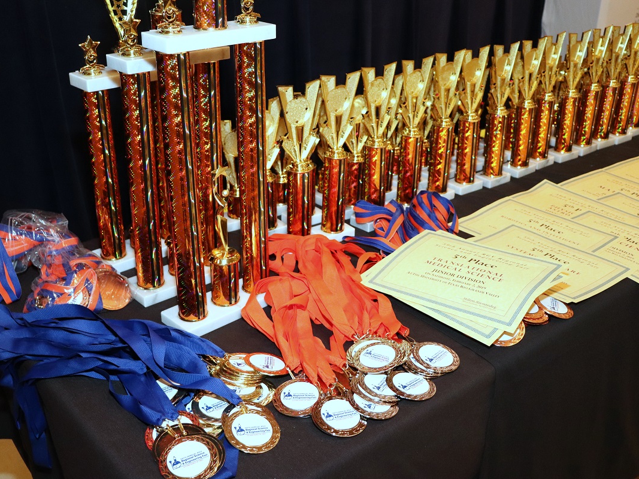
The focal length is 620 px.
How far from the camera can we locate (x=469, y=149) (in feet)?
4.49

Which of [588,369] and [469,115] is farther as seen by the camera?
[469,115]

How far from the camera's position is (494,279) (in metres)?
0.97

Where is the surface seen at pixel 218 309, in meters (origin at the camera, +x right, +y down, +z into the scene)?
(-0.15, 0.11, 0.94)

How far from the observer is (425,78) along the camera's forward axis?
1229 millimetres

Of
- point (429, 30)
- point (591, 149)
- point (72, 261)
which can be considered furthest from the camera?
point (429, 30)

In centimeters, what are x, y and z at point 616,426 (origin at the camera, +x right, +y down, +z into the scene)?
(53, 33, 110)

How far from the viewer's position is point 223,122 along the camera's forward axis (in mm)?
1083

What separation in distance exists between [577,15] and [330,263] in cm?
180

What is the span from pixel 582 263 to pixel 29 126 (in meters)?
1.23

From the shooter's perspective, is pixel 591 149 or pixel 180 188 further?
pixel 591 149

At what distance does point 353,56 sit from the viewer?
1.93 metres

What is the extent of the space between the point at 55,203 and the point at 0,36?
0.42 meters

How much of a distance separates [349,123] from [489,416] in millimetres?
560

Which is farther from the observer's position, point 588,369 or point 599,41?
point 599,41

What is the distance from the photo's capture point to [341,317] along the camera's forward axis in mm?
912

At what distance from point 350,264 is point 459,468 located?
0.36 metres

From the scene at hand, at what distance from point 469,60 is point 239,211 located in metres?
0.57

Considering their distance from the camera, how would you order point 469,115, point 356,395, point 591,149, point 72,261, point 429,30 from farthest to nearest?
point 429,30 → point 591,149 → point 469,115 → point 72,261 → point 356,395

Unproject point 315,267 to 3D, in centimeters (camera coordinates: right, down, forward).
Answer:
(-1, 5, 101)

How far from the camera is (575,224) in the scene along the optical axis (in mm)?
1232

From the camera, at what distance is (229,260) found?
2.95 ft

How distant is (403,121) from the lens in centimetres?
127
